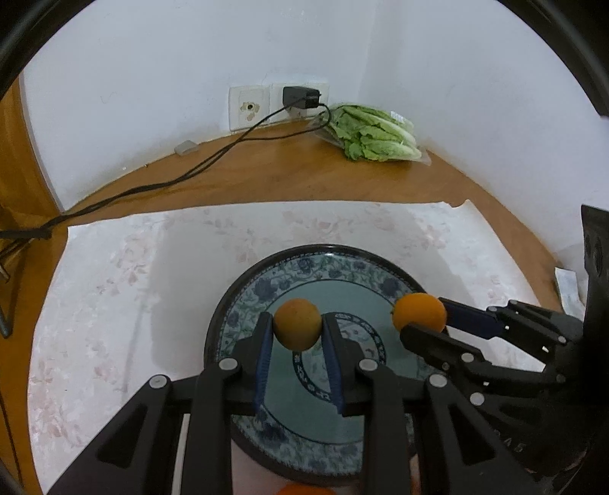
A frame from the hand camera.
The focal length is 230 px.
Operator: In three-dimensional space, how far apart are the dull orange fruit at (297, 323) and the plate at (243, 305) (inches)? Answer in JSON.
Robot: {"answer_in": 2.3}
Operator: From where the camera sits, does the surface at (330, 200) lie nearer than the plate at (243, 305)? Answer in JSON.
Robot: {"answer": false}
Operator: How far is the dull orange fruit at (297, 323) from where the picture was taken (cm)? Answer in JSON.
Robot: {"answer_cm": 10.8}
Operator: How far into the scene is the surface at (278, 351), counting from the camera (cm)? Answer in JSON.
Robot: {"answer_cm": 14.4}
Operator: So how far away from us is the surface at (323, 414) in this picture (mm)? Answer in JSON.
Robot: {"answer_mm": 121}
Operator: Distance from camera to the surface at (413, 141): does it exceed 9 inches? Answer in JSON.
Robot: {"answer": true}
